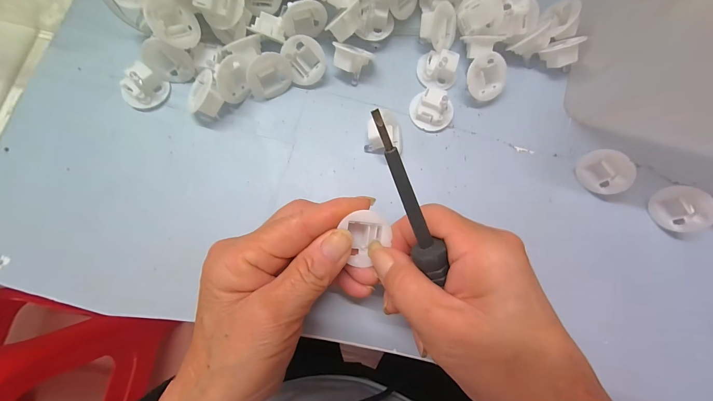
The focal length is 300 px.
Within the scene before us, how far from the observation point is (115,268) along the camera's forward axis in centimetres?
27.0

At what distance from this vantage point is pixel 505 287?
0.12 metres

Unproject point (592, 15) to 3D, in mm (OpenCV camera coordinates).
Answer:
(181, -142, 231)

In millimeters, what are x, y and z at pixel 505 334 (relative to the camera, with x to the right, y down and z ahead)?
(60, 53, 120)

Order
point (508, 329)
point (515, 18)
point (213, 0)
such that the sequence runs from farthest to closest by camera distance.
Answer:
point (515, 18) > point (213, 0) > point (508, 329)

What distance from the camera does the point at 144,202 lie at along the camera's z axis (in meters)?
0.28

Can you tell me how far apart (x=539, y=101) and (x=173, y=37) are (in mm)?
270

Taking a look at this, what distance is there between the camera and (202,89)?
0.21 m

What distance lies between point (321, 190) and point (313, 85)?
83 millimetres

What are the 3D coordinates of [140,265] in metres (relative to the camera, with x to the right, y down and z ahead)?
(-0.210, 0.063, 0.293)

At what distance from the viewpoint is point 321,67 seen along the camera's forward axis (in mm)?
222

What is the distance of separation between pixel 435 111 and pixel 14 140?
30.1 cm

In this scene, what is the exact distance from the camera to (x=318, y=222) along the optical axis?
16.1 centimetres

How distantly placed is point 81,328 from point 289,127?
73.9cm

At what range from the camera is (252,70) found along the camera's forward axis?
0.21 meters

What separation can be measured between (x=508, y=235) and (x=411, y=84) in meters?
0.15

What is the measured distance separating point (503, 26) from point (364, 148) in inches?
5.35

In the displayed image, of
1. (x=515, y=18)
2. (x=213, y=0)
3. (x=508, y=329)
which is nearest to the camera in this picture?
(x=508, y=329)

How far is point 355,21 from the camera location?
0.715ft

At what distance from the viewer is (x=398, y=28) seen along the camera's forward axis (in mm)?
243

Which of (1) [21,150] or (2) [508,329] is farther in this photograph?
(1) [21,150]

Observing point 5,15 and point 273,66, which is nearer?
point 273,66
